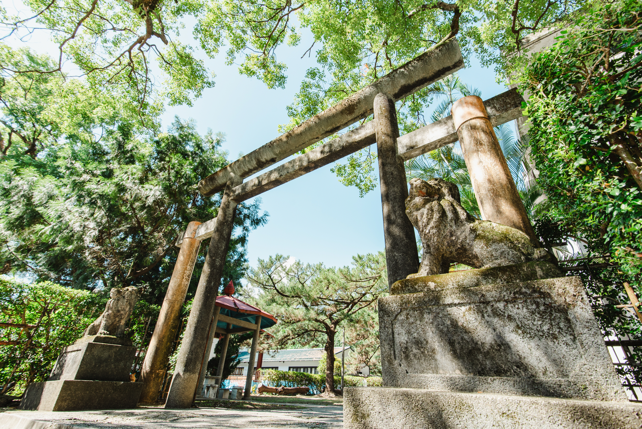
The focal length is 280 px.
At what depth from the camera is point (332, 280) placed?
45.0 ft

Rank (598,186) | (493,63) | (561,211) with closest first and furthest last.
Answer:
(598,186)
(561,211)
(493,63)

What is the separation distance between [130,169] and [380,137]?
30.8 feet

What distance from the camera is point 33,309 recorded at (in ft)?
17.6

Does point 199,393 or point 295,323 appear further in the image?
point 295,323

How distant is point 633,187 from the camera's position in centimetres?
182

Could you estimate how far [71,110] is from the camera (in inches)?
360

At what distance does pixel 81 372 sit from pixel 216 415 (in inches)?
83.3

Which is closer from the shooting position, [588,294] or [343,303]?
[588,294]

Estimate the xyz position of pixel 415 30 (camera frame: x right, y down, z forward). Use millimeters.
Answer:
(2256, -4378, 6742)

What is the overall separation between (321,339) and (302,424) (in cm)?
2560

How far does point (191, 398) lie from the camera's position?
4.69m

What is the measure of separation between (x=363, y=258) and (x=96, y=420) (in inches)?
495

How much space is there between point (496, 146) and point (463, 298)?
1.99 meters

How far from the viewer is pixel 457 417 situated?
52.5 inches

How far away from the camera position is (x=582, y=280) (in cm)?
281

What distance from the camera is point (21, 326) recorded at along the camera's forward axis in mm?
4762

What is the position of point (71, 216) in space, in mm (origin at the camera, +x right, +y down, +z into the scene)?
(-7796, 69, 8812)

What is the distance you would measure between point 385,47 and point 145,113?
823 cm

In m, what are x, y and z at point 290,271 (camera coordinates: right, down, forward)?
(-1.68, 3.15, 15.52)

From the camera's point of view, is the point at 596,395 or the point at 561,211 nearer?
the point at 596,395

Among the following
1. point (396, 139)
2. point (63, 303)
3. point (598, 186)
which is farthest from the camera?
point (63, 303)

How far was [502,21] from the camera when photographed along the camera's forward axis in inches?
261
